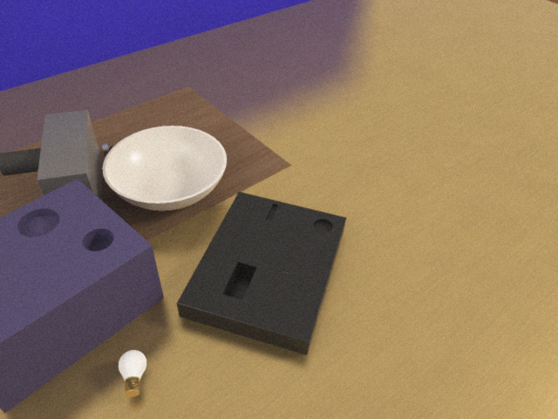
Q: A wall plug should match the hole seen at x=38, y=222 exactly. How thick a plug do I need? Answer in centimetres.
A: roughly 3.5cm
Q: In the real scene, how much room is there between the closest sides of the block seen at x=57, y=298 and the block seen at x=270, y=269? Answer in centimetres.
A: roughly 2.3cm
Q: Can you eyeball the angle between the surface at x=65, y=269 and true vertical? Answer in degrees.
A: roughly 90 degrees
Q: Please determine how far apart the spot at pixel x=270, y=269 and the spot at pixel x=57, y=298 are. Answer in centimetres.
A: roughly 18.9cm
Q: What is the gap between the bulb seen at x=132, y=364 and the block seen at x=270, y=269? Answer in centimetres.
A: roughly 5.0cm
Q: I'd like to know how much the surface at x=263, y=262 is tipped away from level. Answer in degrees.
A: roughly 0 degrees
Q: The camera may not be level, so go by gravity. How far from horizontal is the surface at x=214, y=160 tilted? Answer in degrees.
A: roughly 56 degrees
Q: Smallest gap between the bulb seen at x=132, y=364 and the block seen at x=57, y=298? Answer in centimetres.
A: roughly 3.1cm
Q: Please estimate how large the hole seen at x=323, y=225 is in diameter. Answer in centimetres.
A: roughly 2.0cm
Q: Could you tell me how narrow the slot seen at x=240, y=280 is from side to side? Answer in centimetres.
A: roughly 2.0cm
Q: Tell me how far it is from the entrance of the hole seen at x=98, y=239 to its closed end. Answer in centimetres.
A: roughly 1.7cm
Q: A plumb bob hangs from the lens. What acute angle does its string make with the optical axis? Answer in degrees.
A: roughly 45 degrees
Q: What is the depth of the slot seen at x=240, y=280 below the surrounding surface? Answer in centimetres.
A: roughly 1.7cm
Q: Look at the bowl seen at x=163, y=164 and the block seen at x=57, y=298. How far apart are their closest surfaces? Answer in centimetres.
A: roughly 3.2cm
